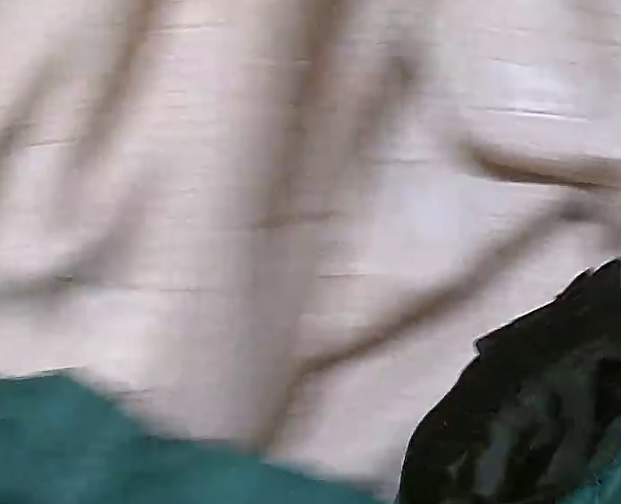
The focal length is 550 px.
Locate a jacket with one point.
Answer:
[554,397]

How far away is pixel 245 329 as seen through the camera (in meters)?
0.313

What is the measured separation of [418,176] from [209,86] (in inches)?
5.78

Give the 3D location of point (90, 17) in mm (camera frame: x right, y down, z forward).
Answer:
(-175, -189, 380)

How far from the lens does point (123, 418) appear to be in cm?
30.4

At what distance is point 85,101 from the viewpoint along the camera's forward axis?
0.370 meters

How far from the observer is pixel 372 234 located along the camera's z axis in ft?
1.042

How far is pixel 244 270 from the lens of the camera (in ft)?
1.061

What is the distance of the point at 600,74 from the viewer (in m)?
0.306

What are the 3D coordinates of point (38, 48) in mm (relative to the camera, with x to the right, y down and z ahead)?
(-218, -172, 381)

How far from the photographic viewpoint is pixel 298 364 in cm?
30.2

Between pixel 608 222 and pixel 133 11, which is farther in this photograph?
pixel 133 11

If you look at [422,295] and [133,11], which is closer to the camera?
[422,295]

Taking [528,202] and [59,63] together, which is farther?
[59,63]

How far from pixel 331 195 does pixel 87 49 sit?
22.8 cm

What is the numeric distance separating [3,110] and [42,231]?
0.358 ft

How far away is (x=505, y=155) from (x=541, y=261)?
6.5 cm

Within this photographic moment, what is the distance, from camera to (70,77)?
0.374 m
